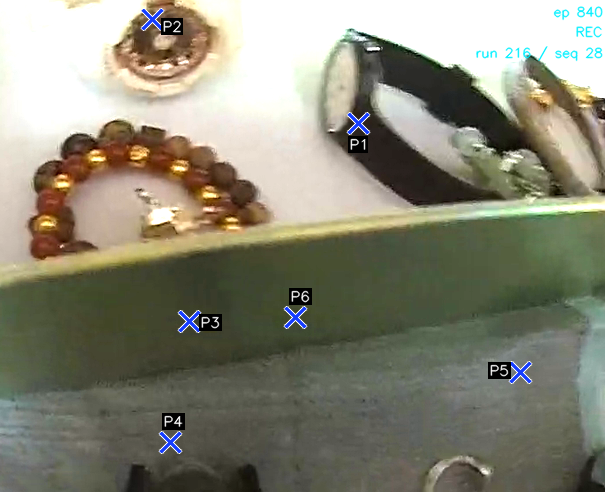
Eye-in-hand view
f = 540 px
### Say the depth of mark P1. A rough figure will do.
roughly 157 mm

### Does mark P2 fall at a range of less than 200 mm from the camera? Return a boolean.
true

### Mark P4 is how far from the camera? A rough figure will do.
roughly 124 mm

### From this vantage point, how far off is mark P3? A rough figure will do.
roughly 95 mm

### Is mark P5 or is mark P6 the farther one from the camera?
mark P5

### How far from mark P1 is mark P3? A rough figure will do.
roughly 87 mm

